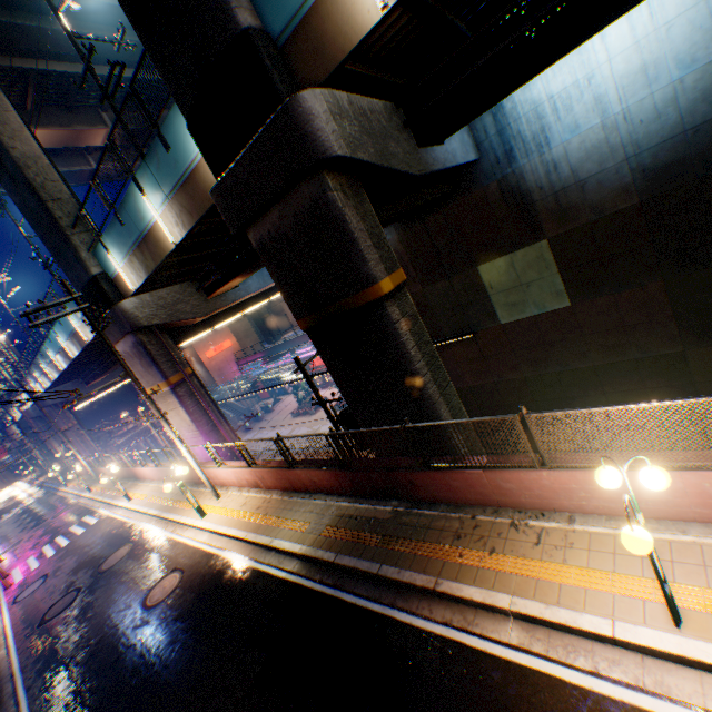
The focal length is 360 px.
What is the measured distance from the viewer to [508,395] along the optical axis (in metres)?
18.7

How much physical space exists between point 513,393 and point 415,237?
9.42m

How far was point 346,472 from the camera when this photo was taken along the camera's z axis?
9859 mm

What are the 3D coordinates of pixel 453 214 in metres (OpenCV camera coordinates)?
(4.34, -6.32, 15.87)

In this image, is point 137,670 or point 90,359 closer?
point 137,670

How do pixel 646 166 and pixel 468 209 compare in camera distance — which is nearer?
pixel 646 166

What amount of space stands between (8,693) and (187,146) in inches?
653

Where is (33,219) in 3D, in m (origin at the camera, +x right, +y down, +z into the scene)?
(-15.32, -6.48, 16.94)

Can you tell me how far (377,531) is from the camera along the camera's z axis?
855 cm

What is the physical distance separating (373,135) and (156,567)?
15391 mm

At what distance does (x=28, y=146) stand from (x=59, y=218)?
11.0 feet

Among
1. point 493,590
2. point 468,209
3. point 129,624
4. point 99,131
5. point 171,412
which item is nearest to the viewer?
point 493,590

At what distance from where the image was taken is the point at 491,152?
46.0 feet

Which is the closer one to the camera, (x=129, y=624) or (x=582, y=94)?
(x=129, y=624)

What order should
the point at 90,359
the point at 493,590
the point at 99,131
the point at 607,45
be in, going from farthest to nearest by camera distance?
the point at 90,359 > the point at 99,131 > the point at 607,45 > the point at 493,590

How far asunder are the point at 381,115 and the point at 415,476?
9096mm

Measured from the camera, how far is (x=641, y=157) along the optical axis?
1184cm

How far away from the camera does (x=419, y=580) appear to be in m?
6.81

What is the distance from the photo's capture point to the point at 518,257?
1529 cm

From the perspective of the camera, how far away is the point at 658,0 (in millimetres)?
10141

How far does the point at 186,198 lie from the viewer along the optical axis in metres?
11.5

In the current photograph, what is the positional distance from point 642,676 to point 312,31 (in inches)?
459

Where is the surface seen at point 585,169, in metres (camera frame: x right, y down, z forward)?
(8.22, -6.67, 12.74)
